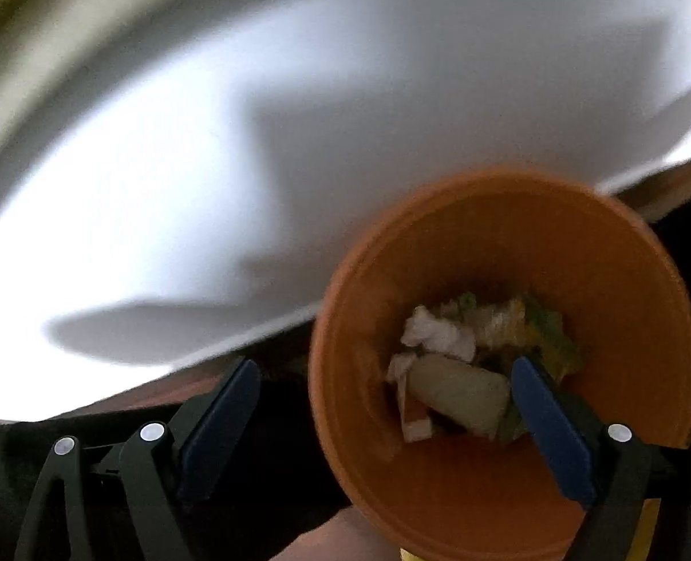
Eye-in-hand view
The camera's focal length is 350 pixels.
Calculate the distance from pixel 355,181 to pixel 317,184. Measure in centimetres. That's roughly 2.0 centimetres.
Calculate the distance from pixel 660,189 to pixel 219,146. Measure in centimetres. That's roughly 54.6 centimetres.
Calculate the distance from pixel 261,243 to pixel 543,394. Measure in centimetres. That's roughly 15.9 centimetres.
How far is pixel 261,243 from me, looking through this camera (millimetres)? It's about 193 millimetres away.
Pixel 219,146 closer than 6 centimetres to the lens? no
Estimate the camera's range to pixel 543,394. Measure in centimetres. Roughly 8.1 centimetres.
